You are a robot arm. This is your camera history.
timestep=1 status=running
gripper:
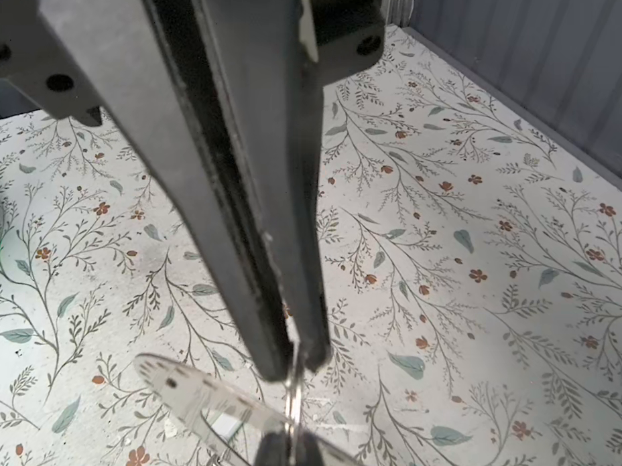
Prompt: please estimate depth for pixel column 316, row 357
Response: The camera is 8.3 centimetres from pixel column 316, row 357.

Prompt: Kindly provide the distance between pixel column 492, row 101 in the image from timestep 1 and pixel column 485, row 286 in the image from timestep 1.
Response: Approximately 33.0 centimetres.

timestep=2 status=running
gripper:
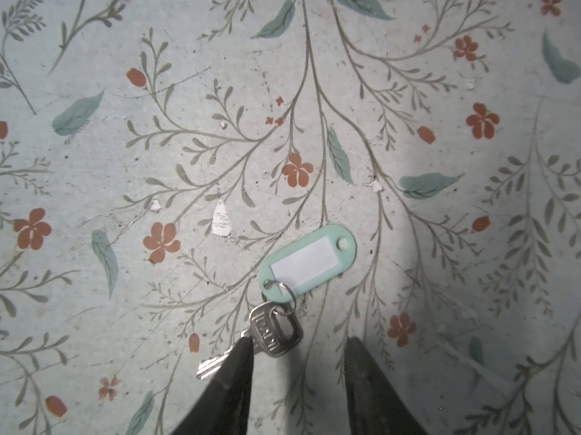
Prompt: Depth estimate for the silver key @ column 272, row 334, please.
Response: Roughly 11.9 centimetres.

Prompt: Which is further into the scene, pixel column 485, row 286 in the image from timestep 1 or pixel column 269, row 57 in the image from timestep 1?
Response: I think pixel column 485, row 286 in the image from timestep 1.

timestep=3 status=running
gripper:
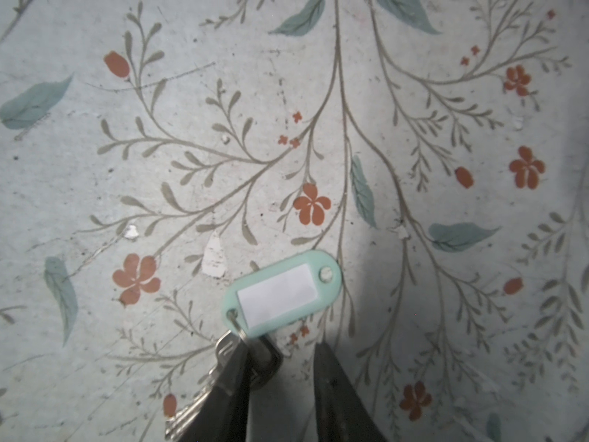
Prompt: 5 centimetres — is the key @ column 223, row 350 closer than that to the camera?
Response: Nope

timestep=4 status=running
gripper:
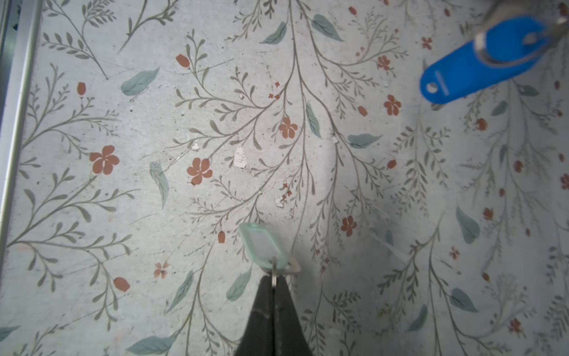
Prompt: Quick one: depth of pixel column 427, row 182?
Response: Looks like 17.5 centimetres.

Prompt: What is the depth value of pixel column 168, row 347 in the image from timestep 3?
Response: The depth is 9.6 centimetres.

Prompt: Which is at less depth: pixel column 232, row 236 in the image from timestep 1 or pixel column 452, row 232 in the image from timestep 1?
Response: The closer one is pixel column 232, row 236 in the image from timestep 1.

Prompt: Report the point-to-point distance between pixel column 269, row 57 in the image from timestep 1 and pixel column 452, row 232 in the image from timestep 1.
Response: Straight line: 46.4 centimetres.

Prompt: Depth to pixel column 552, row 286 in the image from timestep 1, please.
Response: Its depth is about 46.9 centimetres.

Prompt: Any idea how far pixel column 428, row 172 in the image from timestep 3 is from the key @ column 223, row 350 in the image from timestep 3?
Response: ~10.9 centimetres

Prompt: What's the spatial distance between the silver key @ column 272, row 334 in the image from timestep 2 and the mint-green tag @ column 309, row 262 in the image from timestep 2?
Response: About 3.7 centimetres.

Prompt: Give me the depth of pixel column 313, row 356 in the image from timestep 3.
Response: Its depth is about 10.3 centimetres.

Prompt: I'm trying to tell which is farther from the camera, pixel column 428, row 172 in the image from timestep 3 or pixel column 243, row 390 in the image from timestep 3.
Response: It would be pixel column 428, row 172 in the image from timestep 3.

